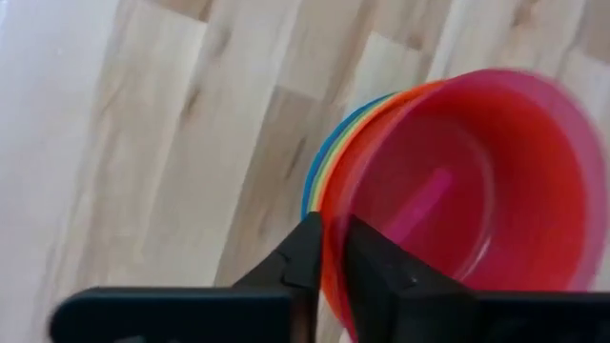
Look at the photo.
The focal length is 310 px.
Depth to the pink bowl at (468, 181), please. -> roughly 5.9 inches
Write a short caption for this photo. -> Colorful nested bowls at the gripper
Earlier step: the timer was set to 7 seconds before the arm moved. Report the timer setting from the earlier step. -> The timer was set to 7 seconds.
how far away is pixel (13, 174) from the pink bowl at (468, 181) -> roughly 9.0 inches
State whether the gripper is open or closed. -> The gripper looks closed, with its fingers together at the rim.
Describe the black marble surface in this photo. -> It's light wood-look, not black marble.
